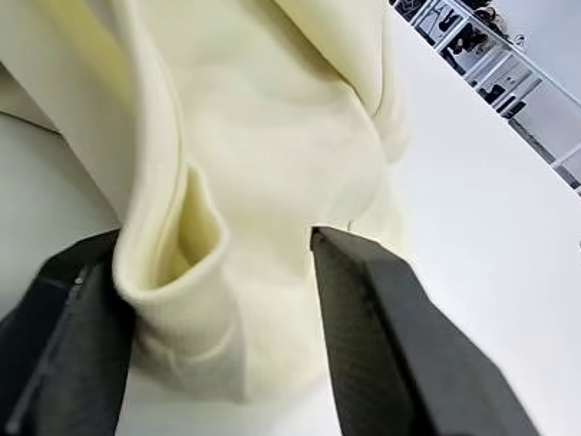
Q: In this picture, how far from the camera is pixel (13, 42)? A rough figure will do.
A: The estimated depth of pixel (13, 42) from the camera is 0.09 m.
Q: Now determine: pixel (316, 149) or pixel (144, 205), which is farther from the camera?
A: Between pixel (316, 149) and pixel (144, 205), the object deeper in the scene is pixel (316, 149).
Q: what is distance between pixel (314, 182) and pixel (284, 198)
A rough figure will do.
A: The Euclidean distance from pixel (314, 182) to pixel (284, 198) measures 0.02 m.
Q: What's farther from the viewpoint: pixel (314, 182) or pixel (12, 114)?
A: For pixel (314, 182) versus pixel (12, 114), the deeper object is pixel (314, 182).
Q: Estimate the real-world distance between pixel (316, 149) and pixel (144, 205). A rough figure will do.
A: The straight-line distance between pixel (316, 149) and pixel (144, 205) is 0.09 m.
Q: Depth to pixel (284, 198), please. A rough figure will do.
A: The scene depth at pixel (284, 198) is 0.13 m.
